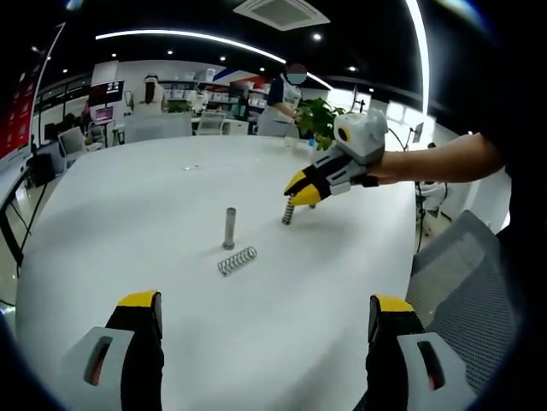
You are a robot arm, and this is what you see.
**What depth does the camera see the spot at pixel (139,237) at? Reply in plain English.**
Relative to the camera, the spot at pixel (139,237) sits at a depth of 0.209 meters.

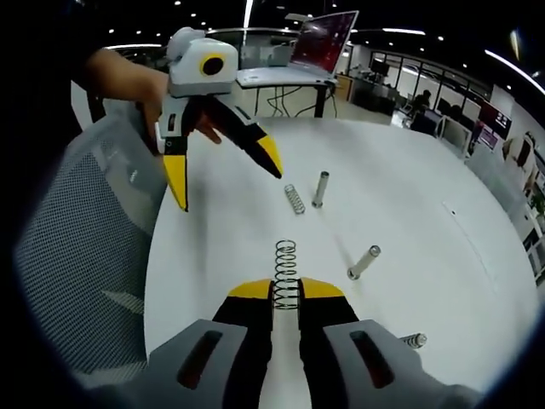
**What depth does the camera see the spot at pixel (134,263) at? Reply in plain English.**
Relative to the camera, the spot at pixel (134,263) sits at a depth of 0.177 meters.

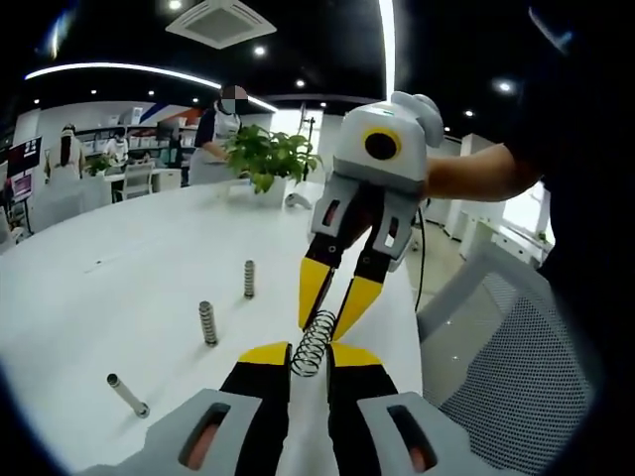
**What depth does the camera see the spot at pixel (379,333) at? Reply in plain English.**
Relative to the camera, the spot at pixel (379,333) sits at a depth of 0.252 meters.

